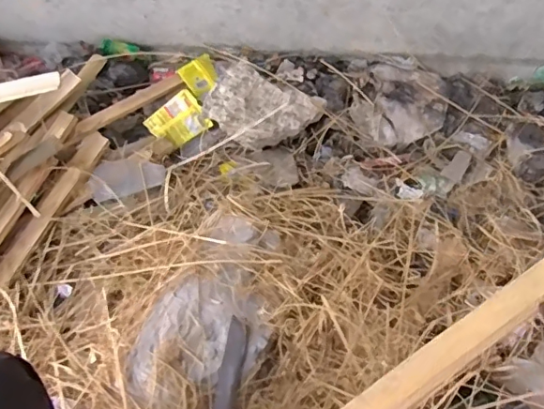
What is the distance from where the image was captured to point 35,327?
2.883ft

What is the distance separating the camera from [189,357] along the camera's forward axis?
821 mm

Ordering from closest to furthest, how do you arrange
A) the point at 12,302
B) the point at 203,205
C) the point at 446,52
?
the point at 12,302
the point at 203,205
the point at 446,52

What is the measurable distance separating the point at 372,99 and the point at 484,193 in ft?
1.004

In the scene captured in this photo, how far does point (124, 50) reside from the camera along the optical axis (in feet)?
3.940

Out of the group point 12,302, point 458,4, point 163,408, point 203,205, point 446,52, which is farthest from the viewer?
point 446,52

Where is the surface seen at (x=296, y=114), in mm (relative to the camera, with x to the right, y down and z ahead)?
(51, -185, 1089)

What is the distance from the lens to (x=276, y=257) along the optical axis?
876mm

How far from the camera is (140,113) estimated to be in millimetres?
1156

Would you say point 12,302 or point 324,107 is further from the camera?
point 324,107

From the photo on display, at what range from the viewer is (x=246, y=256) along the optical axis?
35.10 inches

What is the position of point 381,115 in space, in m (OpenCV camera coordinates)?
(0.234, -0.190, 1.133)

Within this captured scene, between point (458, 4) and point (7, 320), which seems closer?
point (7, 320)

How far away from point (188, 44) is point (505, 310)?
1.042 metres

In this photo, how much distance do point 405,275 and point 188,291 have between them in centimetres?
36.2

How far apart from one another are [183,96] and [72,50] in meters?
0.282

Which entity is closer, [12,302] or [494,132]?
[12,302]

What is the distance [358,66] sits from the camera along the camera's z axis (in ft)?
3.979

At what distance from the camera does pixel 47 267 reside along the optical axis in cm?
94.2

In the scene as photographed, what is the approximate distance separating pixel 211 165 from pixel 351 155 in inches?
11.82

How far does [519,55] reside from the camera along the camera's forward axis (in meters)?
1.218

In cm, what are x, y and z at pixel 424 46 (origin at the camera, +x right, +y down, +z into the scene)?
(35.8, -37.1, 124.1)

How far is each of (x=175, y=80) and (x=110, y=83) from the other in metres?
0.148
